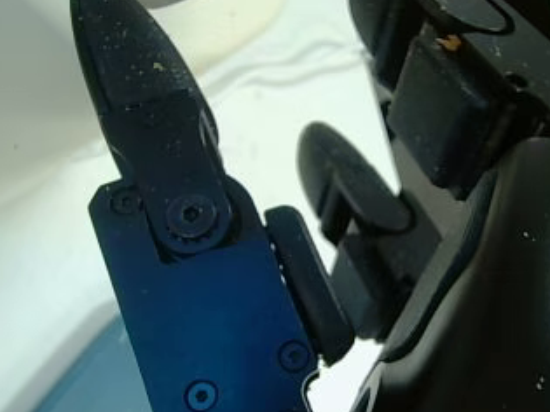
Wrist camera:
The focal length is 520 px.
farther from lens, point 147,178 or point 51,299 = Point 51,299.
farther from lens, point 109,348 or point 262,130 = Point 262,130.
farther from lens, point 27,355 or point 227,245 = Point 27,355.
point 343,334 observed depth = 8.0 cm.
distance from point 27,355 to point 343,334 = 22.9 cm.
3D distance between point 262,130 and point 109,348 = 20.3 cm.
